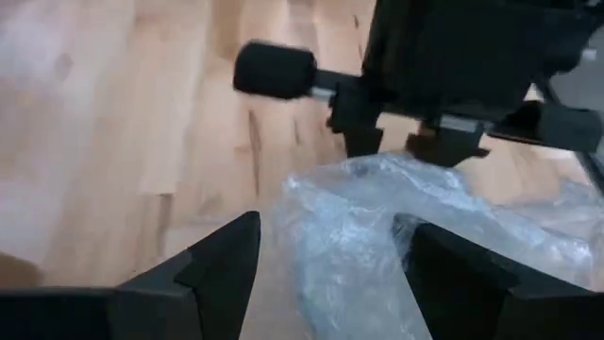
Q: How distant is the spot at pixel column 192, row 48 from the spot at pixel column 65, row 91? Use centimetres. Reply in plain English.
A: The straight-line distance between the spot at pixel column 65, row 91 and the spot at pixel column 192, row 48 is 14.3 cm.
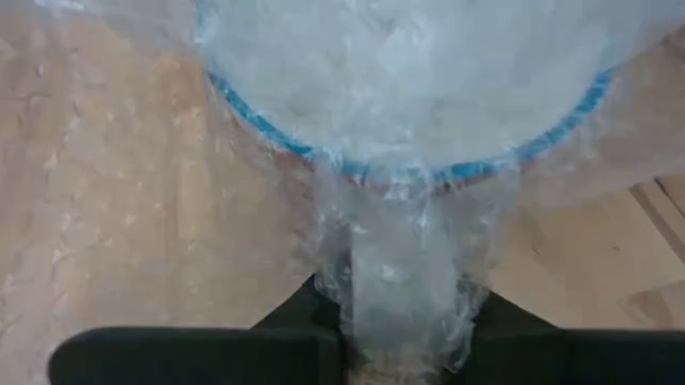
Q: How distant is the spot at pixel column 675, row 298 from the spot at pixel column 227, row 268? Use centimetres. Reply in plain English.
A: The straight-line distance between the spot at pixel column 227, row 268 and the spot at pixel column 675, row 298 is 18.7 cm.
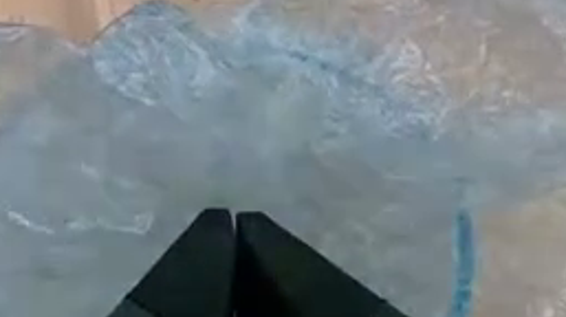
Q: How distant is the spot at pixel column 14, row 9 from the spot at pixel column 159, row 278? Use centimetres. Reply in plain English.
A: The straight-line distance between the spot at pixel column 159, row 278 and the spot at pixel column 14, row 9 is 26.6 cm.
